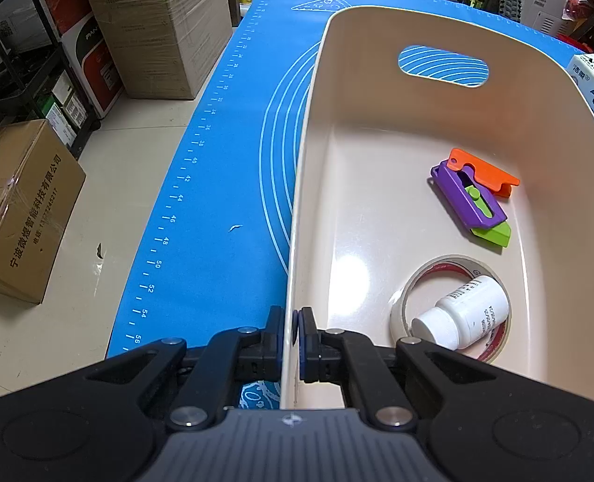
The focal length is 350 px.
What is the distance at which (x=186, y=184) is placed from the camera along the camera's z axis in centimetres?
28.1

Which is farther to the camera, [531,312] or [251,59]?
[251,59]

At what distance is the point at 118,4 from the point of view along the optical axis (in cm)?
64.9

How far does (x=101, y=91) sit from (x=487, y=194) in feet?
3.494

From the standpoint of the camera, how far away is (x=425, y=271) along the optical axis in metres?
0.236

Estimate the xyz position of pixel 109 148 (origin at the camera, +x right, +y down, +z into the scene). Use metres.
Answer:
(-0.543, -0.266, 0.884)

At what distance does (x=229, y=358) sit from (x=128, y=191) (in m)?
0.861

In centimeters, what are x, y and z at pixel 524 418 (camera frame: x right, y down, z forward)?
(4.4, 3.5, 5.1)

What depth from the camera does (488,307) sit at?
0.644 feet

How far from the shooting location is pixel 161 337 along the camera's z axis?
0.227 metres

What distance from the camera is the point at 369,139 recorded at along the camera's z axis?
298mm

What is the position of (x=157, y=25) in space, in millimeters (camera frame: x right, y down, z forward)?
(-356, -547, 715)

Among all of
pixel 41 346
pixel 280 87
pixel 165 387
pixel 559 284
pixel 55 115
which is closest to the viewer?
pixel 165 387

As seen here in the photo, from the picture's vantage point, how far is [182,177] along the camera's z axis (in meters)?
0.284

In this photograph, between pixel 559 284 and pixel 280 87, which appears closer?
pixel 559 284

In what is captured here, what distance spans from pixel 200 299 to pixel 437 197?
20.5 centimetres

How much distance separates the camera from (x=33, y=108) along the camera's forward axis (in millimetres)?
643

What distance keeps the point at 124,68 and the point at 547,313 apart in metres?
1.112

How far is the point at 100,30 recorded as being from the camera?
75.2 centimetres

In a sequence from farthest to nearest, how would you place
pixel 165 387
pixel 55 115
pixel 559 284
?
pixel 55 115 > pixel 559 284 > pixel 165 387

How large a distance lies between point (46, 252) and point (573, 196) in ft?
3.138

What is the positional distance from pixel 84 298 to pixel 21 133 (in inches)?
17.19

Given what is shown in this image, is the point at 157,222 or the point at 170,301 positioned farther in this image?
the point at 157,222
